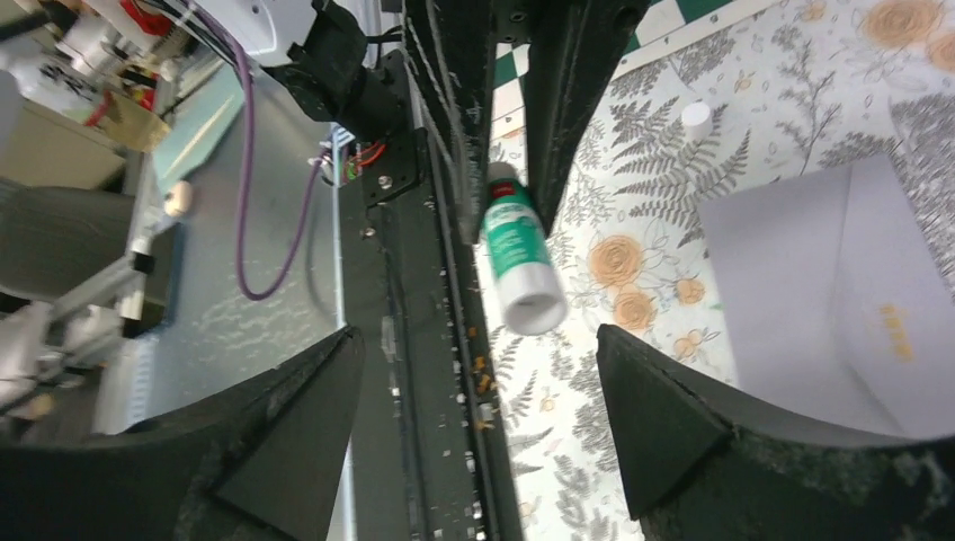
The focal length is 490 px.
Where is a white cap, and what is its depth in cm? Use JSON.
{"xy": [697, 113], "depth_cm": 34.4}
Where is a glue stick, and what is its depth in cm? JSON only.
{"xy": [532, 299], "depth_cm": 13.8}
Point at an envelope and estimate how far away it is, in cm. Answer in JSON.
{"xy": [833, 292], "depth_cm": 28.5}
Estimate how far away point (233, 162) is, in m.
0.697
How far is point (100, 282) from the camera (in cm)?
74.5
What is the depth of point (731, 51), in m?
0.367
